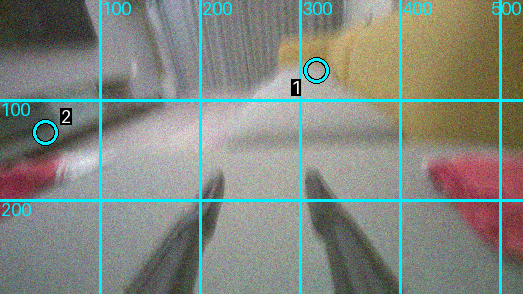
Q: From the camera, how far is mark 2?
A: Around 5.6 ft.
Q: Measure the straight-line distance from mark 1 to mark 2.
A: Looks like 8.4 ft.
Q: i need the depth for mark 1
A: Looks like 6.2 ft.
